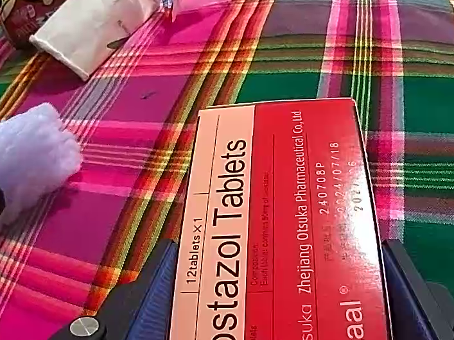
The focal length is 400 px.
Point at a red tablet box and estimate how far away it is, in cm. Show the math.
Pixel: (284, 271)
Endpoints: (175, 270), (381, 257)
Apparent size = sqrt((381 - 175)^2 + (270 - 257)^2) = 206 px
True size: about 5.6 cm
Distance from the camera = focal length * true size / apparent size = 400 * 5.6 / 206 = 10.9 cm
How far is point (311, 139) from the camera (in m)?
0.132
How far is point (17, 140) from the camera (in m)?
0.132
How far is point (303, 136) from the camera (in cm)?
13.3
